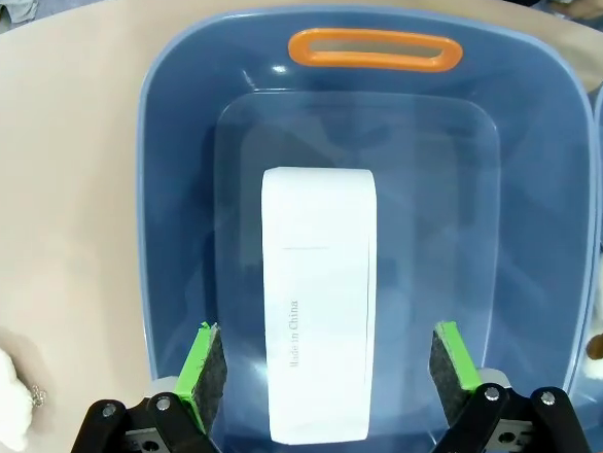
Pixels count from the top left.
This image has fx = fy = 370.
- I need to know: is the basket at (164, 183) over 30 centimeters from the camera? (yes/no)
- no
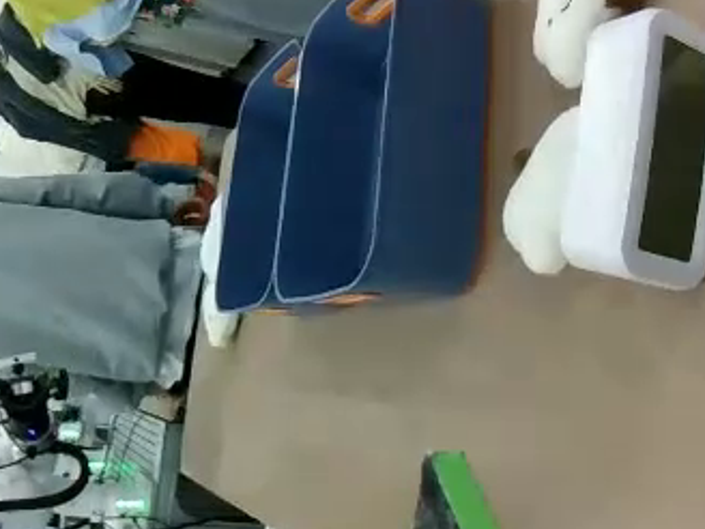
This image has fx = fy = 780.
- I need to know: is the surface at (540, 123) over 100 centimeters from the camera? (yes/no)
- no
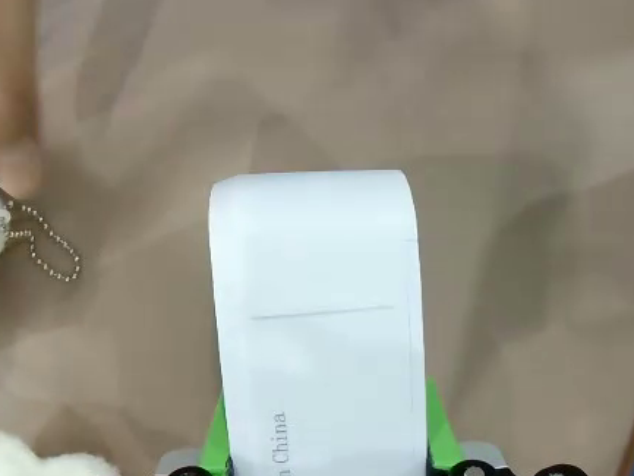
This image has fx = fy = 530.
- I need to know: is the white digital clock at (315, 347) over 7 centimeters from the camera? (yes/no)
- yes
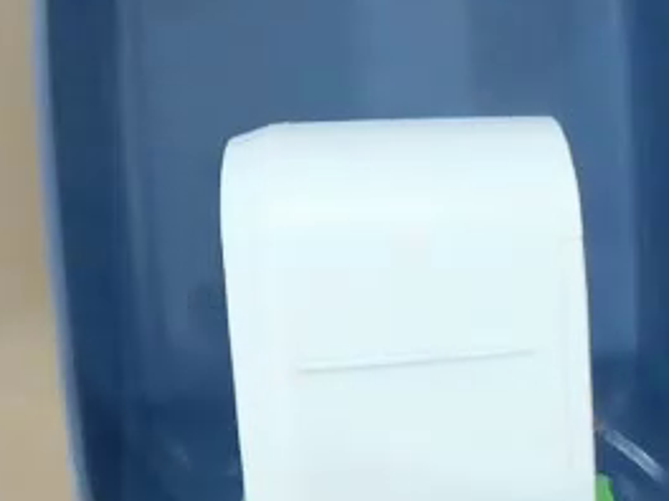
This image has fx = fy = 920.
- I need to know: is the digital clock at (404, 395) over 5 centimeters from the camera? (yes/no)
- yes
